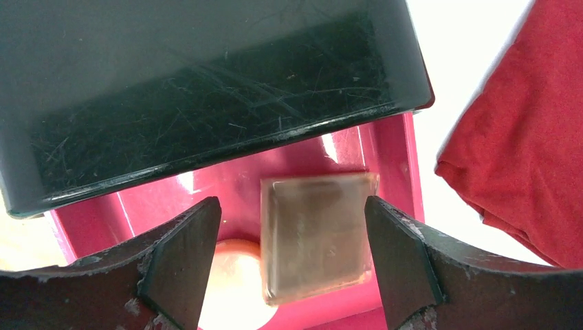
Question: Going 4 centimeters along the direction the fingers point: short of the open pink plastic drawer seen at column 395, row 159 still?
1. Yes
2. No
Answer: 2. No

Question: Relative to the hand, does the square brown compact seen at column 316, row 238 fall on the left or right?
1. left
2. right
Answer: 2. right

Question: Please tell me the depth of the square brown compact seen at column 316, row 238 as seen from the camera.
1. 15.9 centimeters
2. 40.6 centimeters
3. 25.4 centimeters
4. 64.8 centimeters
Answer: 1. 15.9 centimeters

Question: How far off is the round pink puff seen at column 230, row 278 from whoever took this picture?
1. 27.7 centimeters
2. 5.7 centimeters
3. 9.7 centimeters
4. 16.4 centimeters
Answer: 4. 16.4 centimeters

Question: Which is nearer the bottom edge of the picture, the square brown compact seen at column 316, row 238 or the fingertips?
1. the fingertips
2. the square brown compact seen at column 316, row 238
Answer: 2. the square brown compact seen at column 316, row 238

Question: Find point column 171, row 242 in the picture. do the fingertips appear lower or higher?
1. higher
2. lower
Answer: 1. higher

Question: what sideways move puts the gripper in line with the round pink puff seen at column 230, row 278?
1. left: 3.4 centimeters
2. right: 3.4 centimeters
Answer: 1. left: 3.4 centimeters

